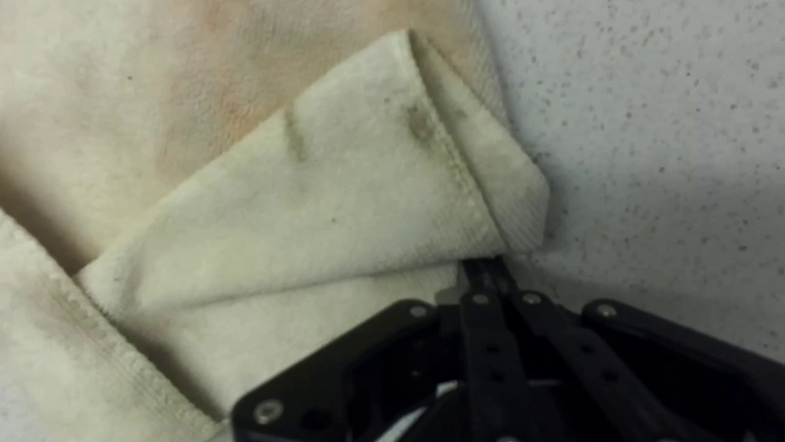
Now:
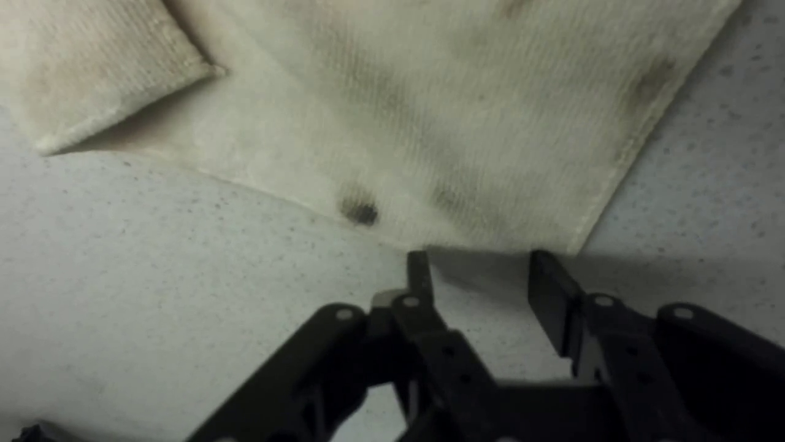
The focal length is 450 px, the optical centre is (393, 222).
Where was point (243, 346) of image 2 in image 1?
out of view
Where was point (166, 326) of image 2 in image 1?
out of view
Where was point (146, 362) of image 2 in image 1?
out of view
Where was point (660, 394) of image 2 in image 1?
on the gripper
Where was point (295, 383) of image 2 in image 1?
on the gripper
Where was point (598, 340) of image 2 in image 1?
on the gripper
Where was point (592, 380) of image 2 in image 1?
on the gripper
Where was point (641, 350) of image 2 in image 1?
on the gripper
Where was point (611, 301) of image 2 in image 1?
on the gripper
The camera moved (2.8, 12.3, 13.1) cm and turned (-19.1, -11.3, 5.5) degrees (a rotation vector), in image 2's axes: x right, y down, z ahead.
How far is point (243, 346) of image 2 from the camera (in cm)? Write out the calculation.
Match in image 1: out of view, so can't triangulate
Estimated depth ≈ 26.2 cm
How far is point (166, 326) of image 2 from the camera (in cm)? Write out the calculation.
Match in image 1: out of view, so can't triangulate
Estimated depth ≈ 26.7 cm
